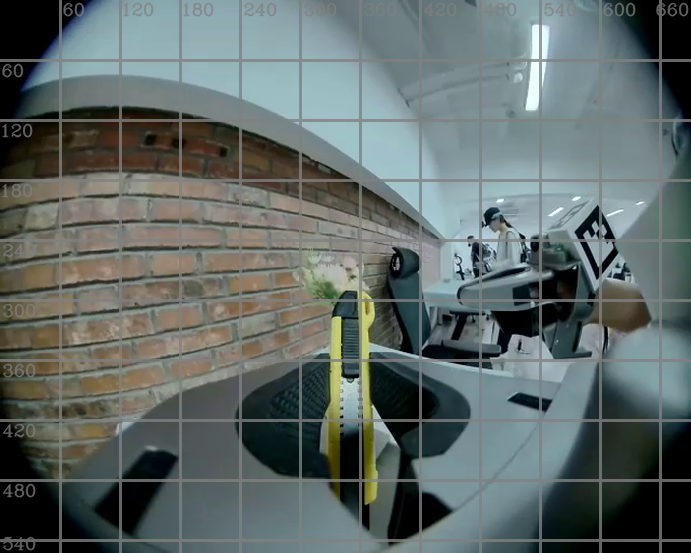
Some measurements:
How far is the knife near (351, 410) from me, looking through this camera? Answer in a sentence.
Measured from the camera, the knife near (351, 410) is 3.2 inches away.
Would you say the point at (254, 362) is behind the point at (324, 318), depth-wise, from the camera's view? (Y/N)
N
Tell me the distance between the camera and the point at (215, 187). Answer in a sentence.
Relative to the camera, the point at (215, 187) sits at a depth of 11.9 inches.
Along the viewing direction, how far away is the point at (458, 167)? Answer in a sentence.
From where the picture was taken, the point at (458, 167) is about 78.6 inches away.
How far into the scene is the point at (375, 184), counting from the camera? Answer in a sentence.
The distance between the lens and the point at (375, 184) is 26.3 inches.
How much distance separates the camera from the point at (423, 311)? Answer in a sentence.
In this image, the depth of the point at (423, 311) is roughly 39.4 inches.
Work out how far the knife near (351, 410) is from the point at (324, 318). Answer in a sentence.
distance from the knife near (351, 410) to the point at (324, 318) is roughly 20.0 inches
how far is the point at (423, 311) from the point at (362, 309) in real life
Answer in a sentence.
A straight line from the point at (362, 309) to the point at (423, 311) would be 40.8 inches long.
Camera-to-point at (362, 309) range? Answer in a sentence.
From where the picture was taken, the point at (362, 309) is about 4.6 inches away.
